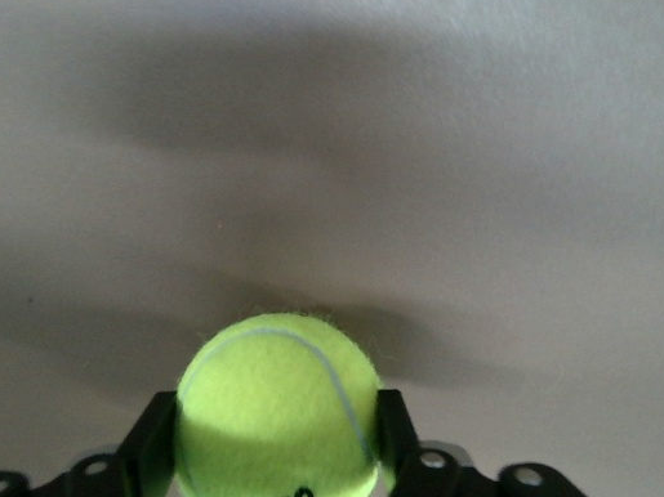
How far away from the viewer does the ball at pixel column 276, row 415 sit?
0.128 m
